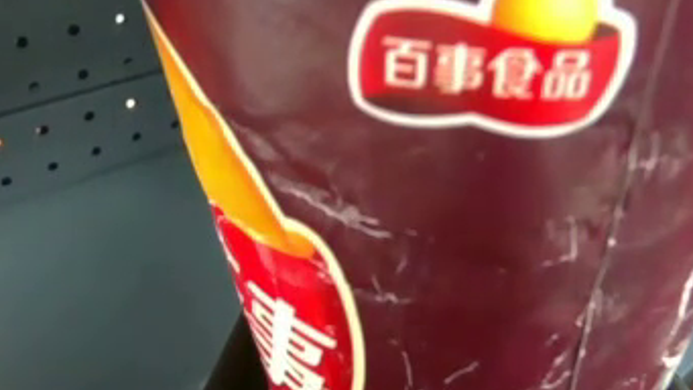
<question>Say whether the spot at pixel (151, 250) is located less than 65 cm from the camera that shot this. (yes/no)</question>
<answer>Yes</answer>
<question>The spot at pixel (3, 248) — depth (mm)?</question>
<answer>Around 333 mm</answer>
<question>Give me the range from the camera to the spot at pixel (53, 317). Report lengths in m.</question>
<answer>Around 0.309 m</answer>
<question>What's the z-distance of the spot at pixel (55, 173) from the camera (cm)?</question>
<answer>Around 36.0 cm</answer>
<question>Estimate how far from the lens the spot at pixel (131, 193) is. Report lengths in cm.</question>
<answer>Around 37.8 cm</answer>
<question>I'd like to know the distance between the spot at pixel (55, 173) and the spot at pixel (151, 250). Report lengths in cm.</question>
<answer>Around 6.7 cm</answer>
